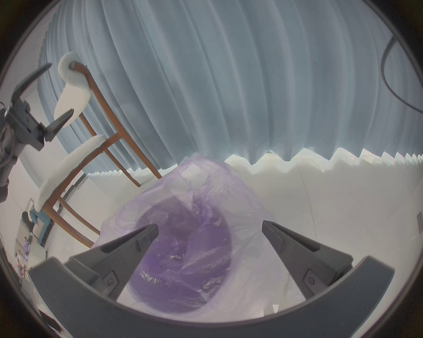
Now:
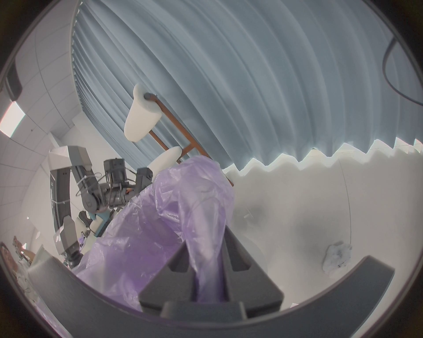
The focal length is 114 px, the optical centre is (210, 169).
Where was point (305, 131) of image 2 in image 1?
[262, 130]
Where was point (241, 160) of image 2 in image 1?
[185, 160]
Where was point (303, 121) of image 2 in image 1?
[261, 118]
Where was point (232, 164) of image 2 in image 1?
[175, 164]
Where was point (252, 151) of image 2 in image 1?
[198, 149]
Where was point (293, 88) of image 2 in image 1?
[254, 77]
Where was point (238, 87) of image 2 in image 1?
[188, 67]
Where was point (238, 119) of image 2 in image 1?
[183, 108]
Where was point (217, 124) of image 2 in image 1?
[158, 112]
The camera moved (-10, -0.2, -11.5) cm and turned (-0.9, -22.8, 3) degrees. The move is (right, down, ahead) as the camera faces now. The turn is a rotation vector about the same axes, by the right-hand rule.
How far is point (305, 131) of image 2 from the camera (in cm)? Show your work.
In image 1: (262, 130)
Lens distortion: too large to triangulate
Depth: about 44.8 cm
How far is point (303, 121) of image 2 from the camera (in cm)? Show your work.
In image 1: (261, 118)
Lens distortion: too large to triangulate
Depth: about 42.4 cm
